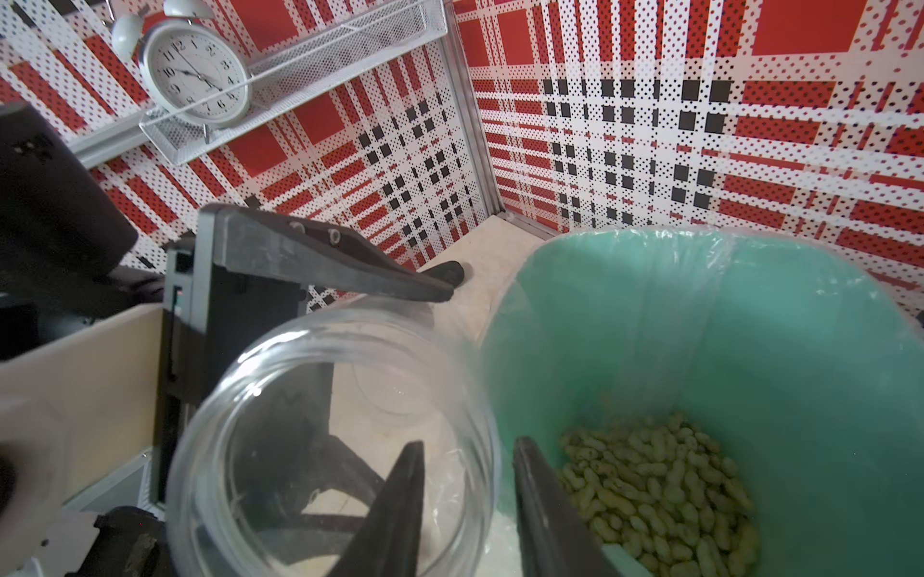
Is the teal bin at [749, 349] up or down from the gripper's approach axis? down
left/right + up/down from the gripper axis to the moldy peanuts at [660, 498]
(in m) right: 0.189; down: 0.228
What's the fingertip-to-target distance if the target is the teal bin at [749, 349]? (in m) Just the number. 0.268
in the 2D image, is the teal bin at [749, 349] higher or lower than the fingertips higher
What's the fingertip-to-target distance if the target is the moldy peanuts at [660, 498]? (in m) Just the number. 0.324
